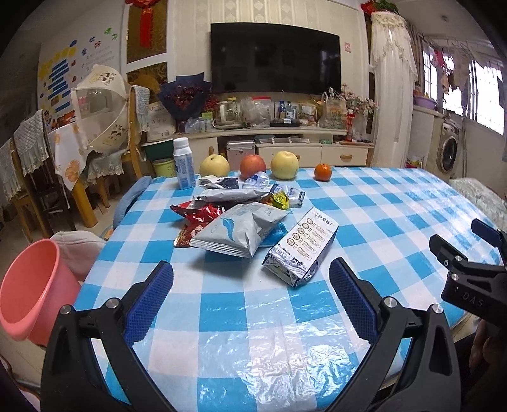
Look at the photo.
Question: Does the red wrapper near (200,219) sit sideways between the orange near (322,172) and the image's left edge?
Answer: Yes.

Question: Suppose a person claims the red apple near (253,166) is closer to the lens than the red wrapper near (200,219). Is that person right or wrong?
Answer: Wrong.

